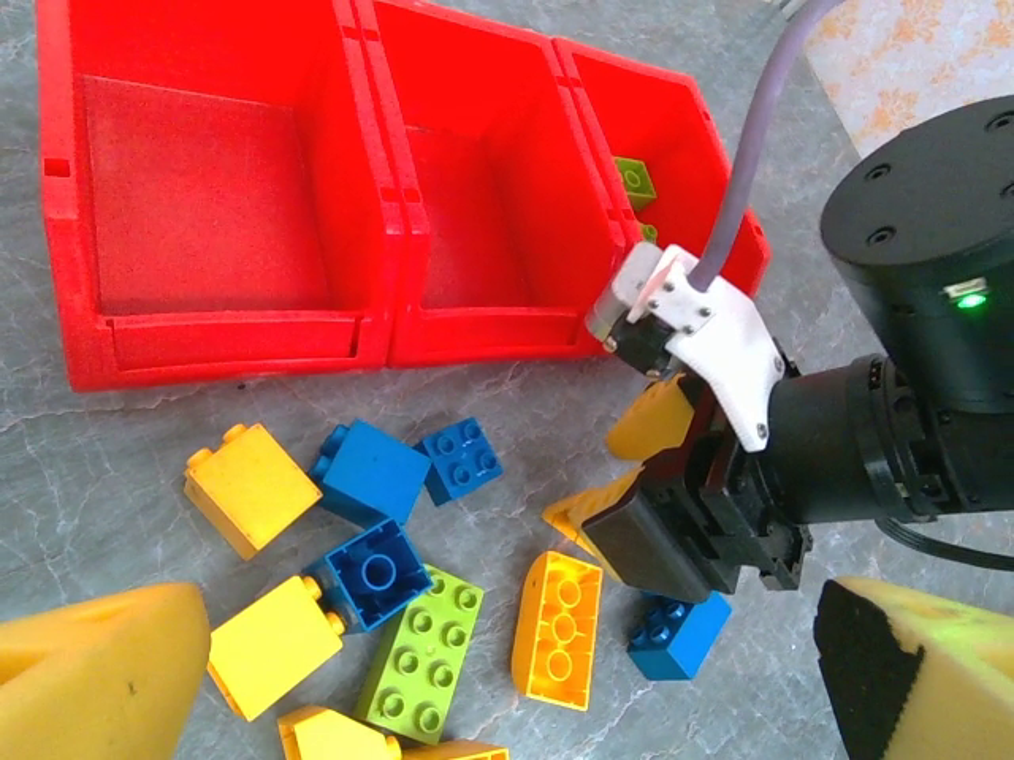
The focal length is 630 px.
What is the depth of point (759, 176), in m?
0.577
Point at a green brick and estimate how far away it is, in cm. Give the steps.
Location: (409, 684)
Opposite edges: (382, 638), (461, 667)
Size in the image = √((461 - 382)² + (667 - 638)²) = 84 px
Actual size ≈ 3.5 cm
Depth = focal length · actual size / size in the image = 630 · 3.5 / 84 = 26.2 cm
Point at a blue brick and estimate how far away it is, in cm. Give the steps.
Location: (463, 458)
Opposite edges: (440, 431), (471, 492)
Size in the image = √((471 - 440)² + (492 - 431)²) = 68 px
Actual size ≈ 3.2 cm
Depth = focal length · actual size / size in the image = 630 · 3.2 / 68 = 29.6 cm
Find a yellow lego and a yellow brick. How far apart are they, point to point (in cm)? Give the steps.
Yellow lego: at (247, 486), depth ≈ 23.3 cm
Yellow brick: at (282, 637), depth ≈ 22.0 cm
Difference in the image plane ≈ 5.4 cm
Depth difference = 23.3 - 22.0 = 1.3 cm
Distance = √(difference in the image plane² + depth difference²) = √(5.4² + 1.3²) = 5.6 cm
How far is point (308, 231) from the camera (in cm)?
32.1
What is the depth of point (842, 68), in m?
0.769
